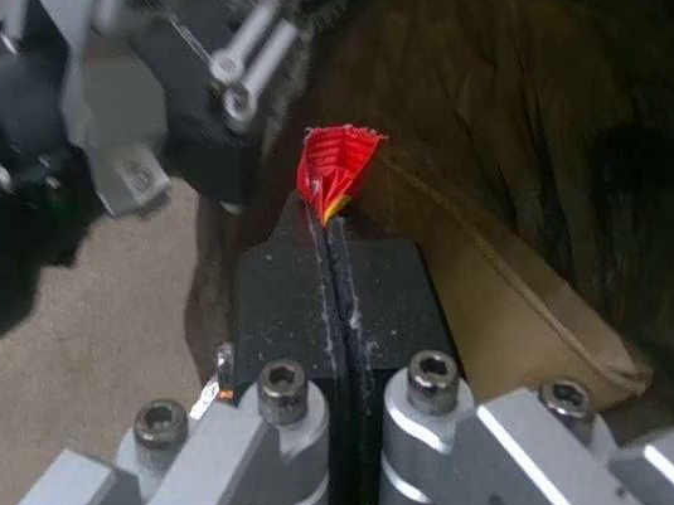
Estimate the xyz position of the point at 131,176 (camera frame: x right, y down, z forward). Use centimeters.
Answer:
(-7.3, -2.0, 21.0)

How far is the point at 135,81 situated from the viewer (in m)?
0.201

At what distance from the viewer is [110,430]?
0.528 m

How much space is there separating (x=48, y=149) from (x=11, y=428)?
454 millimetres

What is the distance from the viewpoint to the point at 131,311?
1.846 ft

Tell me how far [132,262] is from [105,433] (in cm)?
12.6

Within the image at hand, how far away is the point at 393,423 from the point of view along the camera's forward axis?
95mm

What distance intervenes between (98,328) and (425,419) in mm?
533

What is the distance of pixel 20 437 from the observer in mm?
557

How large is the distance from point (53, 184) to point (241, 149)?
67 mm

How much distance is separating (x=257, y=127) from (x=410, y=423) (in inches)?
5.90

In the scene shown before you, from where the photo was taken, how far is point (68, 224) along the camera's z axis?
20.9 centimetres

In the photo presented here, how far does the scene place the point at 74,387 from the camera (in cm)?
55.5

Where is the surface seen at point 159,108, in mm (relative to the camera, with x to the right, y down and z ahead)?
(-64, -39, 213)

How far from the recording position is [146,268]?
0.573 meters

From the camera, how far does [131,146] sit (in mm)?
209

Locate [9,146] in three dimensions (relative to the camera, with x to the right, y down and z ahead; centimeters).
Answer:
(-11.0, -2.6, 19.1)
